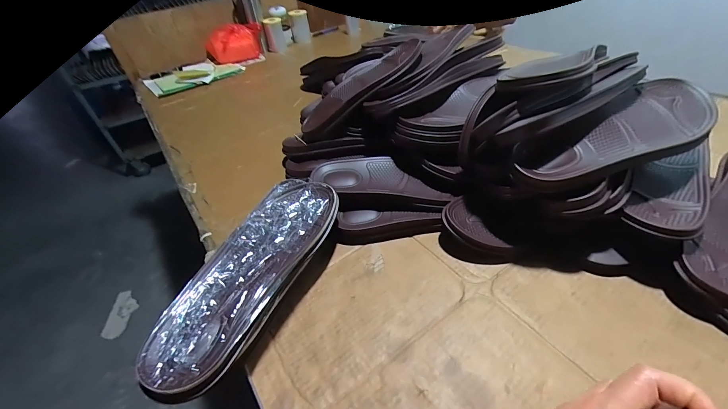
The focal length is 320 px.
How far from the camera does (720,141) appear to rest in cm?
54.3

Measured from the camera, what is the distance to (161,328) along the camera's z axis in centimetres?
28.9

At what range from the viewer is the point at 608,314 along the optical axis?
0.34 meters

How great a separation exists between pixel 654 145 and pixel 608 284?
0.537ft

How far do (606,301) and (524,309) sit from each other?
92mm

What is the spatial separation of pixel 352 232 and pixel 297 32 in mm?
1086

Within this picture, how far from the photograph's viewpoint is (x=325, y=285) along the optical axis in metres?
0.40

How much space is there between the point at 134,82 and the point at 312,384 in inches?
46.14

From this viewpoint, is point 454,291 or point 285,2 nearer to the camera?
point 454,291

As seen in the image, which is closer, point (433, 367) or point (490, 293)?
point (433, 367)

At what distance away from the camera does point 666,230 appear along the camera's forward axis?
1.103 ft

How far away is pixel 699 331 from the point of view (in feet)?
1.04

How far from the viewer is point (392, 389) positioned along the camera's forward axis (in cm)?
30.3

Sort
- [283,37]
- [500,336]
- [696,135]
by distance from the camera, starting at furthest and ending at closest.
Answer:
[283,37] > [696,135] > [500,336]

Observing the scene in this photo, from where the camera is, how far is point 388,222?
44.9 cm

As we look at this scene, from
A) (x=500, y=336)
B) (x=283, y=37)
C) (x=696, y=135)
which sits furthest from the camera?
(x=283, y=37)

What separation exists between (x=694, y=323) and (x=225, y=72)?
3.969 feet

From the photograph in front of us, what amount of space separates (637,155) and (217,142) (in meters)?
0.71

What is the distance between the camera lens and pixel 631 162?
1.161 feet

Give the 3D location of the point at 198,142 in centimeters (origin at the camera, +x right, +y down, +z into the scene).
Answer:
(-36.9, -13.9, 70.7)

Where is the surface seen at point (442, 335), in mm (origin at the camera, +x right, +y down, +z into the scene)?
(84, 139, 335)

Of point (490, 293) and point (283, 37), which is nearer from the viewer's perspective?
point (490, 293)

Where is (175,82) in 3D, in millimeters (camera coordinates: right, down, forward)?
(-589, -381, 989)
